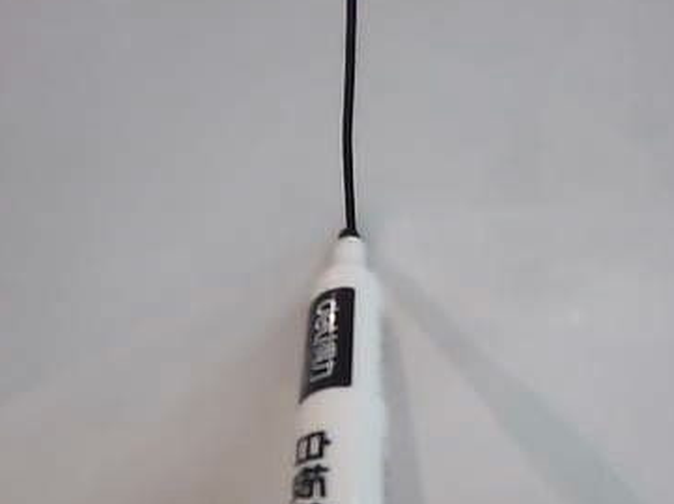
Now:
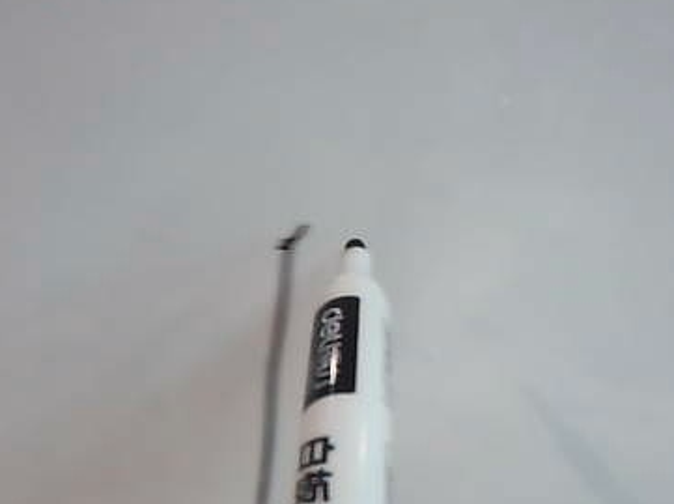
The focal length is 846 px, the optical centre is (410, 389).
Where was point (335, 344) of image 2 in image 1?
moved
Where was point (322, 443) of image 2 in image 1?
moved
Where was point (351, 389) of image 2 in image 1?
moved
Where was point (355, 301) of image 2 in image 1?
moved
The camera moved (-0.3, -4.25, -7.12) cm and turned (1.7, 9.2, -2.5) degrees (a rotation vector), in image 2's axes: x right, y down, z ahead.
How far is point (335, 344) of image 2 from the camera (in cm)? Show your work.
Match in image 1: it moved, so can't triangulate
Estimated depth ≈ 14.8 cm
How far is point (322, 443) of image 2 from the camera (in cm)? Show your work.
Match in image 1: it moved, so can't triangulate
Estimated depth ≈ 13.1 cm
